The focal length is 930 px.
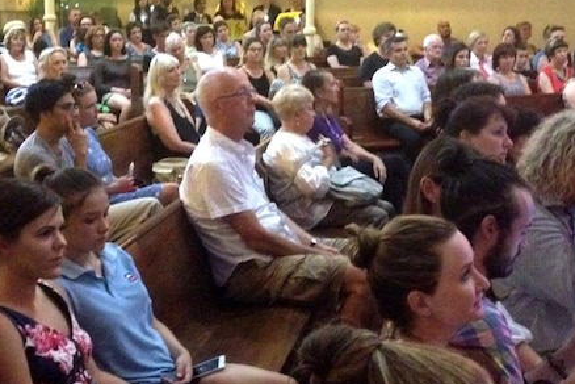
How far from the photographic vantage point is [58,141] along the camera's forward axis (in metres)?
4.23

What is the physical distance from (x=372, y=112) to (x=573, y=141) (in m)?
4.54

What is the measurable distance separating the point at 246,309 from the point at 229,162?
58 centimetres

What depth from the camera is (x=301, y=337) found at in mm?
3365

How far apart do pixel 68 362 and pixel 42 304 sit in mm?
168

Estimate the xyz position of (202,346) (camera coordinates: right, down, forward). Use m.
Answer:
(-0.29, 0.53, 3.25)

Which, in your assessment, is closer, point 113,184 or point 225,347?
point 225,347

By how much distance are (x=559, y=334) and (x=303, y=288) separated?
43.6 inches

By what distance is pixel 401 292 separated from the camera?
2.07m

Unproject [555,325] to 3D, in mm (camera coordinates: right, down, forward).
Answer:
(792, 392, 2732)

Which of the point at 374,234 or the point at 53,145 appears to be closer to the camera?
the point at 374,234

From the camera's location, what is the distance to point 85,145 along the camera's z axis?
4402 millimetres

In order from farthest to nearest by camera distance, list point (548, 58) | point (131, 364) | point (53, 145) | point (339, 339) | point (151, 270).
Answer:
point (548, 58)
point (53, 145)
point (151, 270)
point (131, 364)
point (339, 339)

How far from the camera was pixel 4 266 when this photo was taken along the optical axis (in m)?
2.22

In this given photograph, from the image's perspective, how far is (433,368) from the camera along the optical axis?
1416mm

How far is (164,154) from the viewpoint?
594 centimetres

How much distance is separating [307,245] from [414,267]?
201 centimetres

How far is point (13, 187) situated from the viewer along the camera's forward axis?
2295mm

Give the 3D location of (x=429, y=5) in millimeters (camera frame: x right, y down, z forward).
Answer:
(2102, -2740, 13513)

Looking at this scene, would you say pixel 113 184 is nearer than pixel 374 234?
No

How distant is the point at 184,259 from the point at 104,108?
15.8 feet

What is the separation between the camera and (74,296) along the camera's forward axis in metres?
2.55

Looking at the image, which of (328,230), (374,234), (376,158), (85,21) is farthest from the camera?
(85,21)
